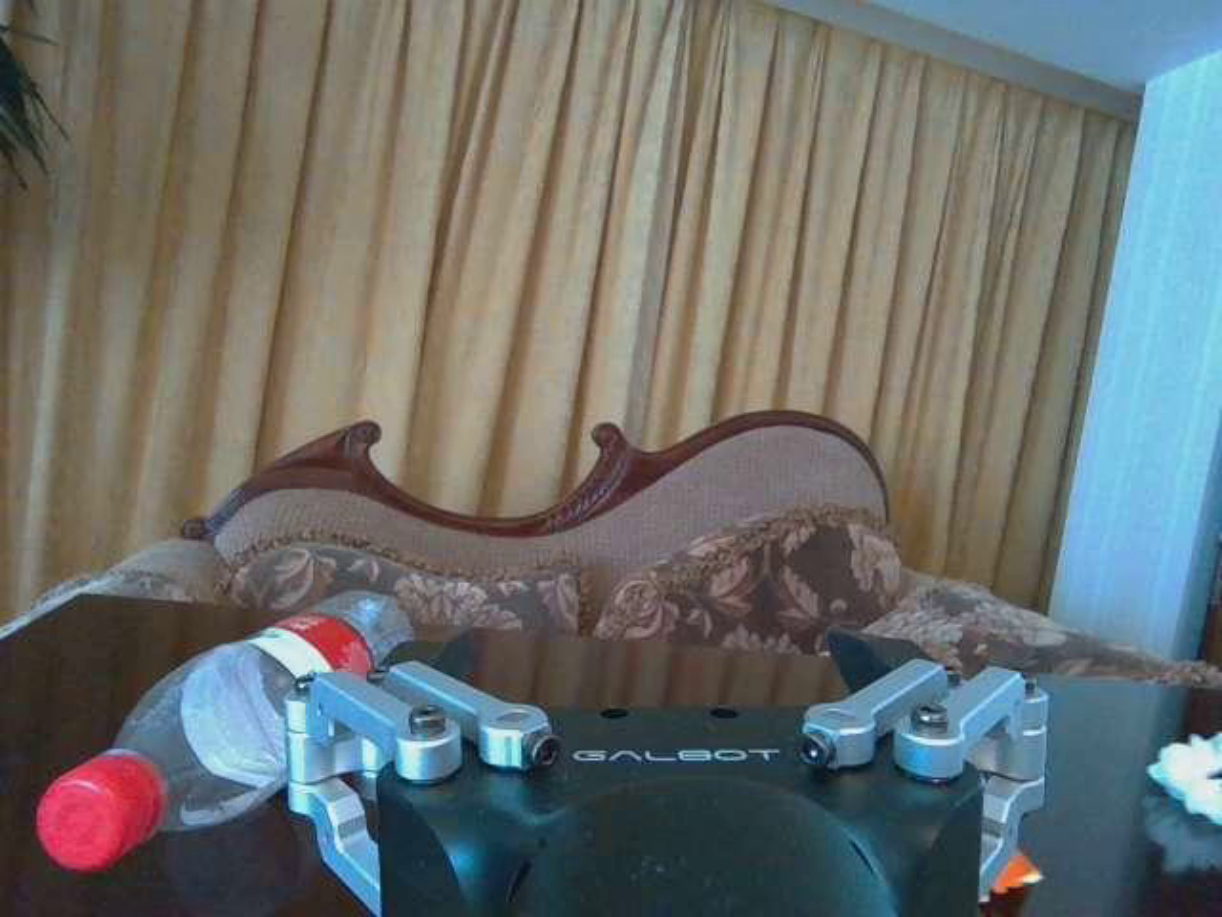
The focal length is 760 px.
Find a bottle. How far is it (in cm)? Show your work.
Position in the image: (197, 755)
Edges: (176, 670), (272, 791)
Span in pixels = √((272 - 176)² + (791 - 670)²) = 154 px
Actual span ≈ 6.6 cm
Distance from the camera = focal length · actual span / span in pixels = 760 · 6.6 / 154 = 32.6 cm
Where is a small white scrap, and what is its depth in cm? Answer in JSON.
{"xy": [1186, 772], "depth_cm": 46.8}
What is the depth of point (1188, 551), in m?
1.96
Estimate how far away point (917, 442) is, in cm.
269.7
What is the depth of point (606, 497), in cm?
183.9
